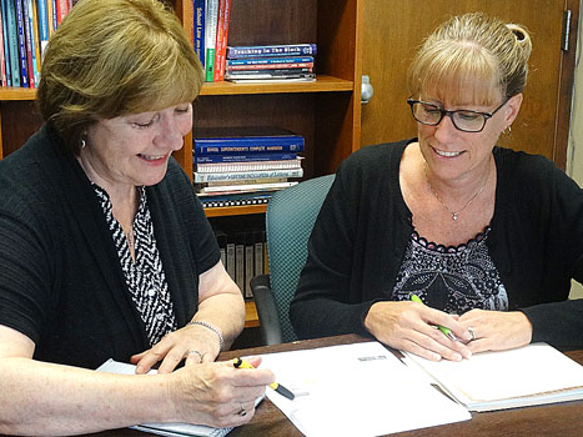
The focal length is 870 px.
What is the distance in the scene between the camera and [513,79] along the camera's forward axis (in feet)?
5.97

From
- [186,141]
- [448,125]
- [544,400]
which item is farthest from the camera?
[186,141]

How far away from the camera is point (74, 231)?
1.52m

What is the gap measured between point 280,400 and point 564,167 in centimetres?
242

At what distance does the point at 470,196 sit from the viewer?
1.93m

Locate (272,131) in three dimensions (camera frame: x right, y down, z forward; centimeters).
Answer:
(-6, -30, 302)

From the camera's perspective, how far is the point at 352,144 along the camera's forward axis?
2895 millimetres

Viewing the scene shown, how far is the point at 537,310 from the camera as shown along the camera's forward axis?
5.40ft

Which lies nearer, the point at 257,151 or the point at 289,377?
the point at 289,377

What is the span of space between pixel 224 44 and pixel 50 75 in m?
1.38

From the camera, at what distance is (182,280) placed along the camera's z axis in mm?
1719

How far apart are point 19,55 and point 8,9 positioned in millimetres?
135

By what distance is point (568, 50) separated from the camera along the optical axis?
3.34m

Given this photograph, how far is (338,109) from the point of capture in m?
2.98

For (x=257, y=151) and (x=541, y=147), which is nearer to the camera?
(x=257, y=151)

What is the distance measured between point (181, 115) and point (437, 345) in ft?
1.97

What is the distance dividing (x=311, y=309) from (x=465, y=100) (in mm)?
531

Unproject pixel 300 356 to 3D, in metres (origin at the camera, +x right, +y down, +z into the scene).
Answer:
(0.02, 0.24, 1.50)

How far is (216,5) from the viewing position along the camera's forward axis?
281 centimetres

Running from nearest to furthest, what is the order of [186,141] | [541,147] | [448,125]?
[448,125] < [186,141] < [541,147]

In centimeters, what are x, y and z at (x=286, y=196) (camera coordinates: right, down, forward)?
(-1, -5, 203)

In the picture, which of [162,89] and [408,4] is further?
[408,4]

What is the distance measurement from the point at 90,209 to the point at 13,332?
294 mm
